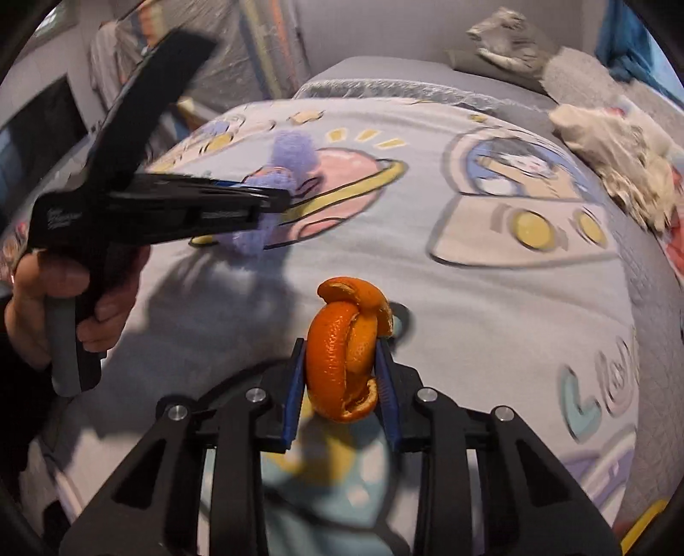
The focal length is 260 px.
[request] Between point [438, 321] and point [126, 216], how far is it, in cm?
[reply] I'd say 16.7 centimeters.
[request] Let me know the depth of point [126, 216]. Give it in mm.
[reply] About 78 millimeters.
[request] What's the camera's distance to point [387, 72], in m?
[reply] The camera is 1.059 meters from point [387, 72].
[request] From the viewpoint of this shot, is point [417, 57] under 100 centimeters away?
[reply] nope
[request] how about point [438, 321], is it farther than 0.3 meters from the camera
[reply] nope
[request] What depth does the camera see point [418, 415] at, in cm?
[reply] About 7.2 centimeters from the camera.
